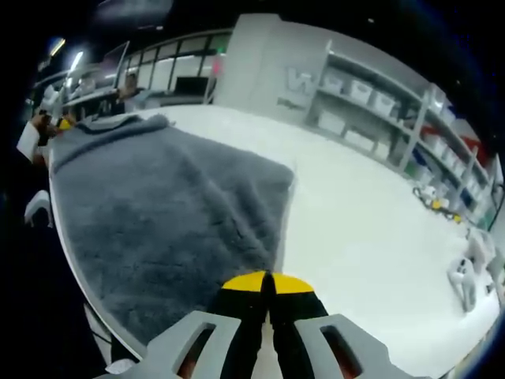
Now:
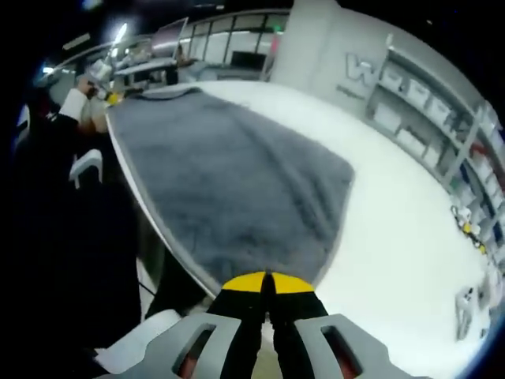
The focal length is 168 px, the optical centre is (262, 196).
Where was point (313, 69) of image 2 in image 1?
[253, 86]
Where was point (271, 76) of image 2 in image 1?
[213, 100]
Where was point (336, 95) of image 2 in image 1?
[278, 109]
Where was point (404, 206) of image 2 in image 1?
[361, 201]
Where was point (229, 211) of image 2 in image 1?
[136, 245]
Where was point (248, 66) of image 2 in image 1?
[191, 92]
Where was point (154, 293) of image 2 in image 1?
[109, 341]
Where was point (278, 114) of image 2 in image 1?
[210, 131]
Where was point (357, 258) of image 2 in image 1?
[310, 277]
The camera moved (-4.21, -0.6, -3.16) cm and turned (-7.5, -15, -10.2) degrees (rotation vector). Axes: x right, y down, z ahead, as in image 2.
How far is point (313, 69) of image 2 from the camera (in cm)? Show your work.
Same point in image 1: (253, 86)
Lens distortion: too large to triangulate
Estimated depth ≈ 202.9 cm
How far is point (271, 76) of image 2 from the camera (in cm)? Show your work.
Same point in image 1: (213, 100)
Lens distortion: too large to triangulate
Estimated depth ≈ 245.6 cm
